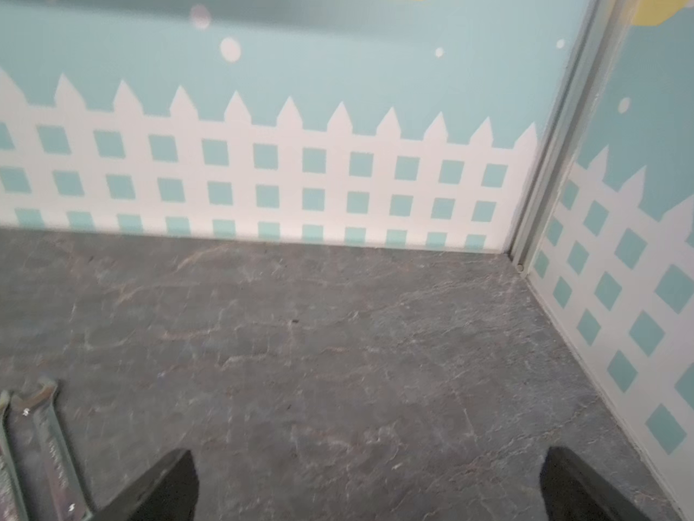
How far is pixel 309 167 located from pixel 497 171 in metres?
0.250

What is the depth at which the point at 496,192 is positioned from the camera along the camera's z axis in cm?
49.3

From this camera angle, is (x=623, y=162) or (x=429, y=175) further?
(x=429, y=175)

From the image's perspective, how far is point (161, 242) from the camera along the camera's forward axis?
45.4 cm

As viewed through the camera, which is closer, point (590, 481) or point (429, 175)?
point (590, 481)

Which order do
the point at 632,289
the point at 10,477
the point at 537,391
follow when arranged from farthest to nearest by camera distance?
the point at 632,289, the point at 537,391, the point at 10,477

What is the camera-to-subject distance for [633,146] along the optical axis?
13.66 inches

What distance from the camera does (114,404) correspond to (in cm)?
28.2

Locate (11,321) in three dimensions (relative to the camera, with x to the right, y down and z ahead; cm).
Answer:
(-29.4, 5.1, 34.0)

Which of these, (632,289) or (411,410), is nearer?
(411,410)

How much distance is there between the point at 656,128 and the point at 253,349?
419 mm

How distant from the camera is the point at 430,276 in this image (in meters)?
0.439

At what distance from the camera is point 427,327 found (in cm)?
36.7

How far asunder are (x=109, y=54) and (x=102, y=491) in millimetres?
395

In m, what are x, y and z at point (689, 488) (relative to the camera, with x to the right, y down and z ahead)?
(0.277, 0.171, 0.272)

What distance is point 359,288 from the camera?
412 millimetres

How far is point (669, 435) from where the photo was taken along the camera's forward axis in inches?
11.53

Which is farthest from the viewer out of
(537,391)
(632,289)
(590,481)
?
(632,289)

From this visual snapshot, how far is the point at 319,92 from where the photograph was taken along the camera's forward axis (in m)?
0.429

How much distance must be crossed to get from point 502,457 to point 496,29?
0.403 meters

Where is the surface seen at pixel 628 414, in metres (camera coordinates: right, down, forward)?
(0.277, 0.141, 0.336)

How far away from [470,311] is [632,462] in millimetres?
179

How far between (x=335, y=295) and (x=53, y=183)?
37.9cm
